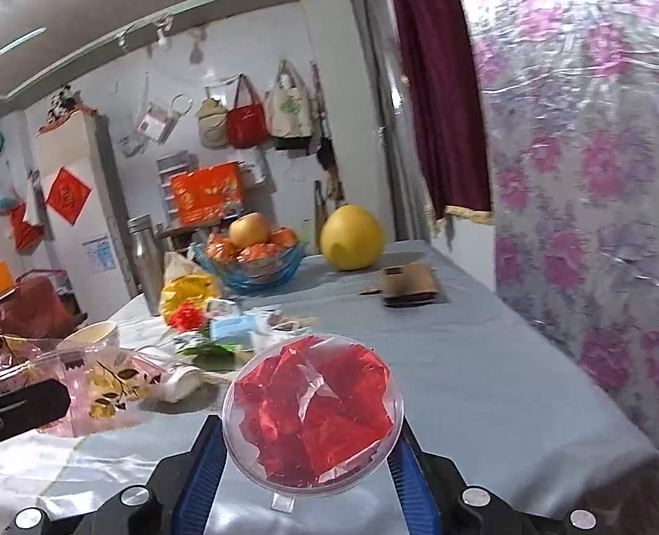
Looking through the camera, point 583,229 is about 488 mm away.
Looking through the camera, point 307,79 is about 2458 mm away.
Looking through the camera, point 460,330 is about 452 mm away.
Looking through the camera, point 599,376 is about 457 mm away.
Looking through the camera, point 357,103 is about 2389 mm away.
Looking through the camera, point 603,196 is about 422 mm away.
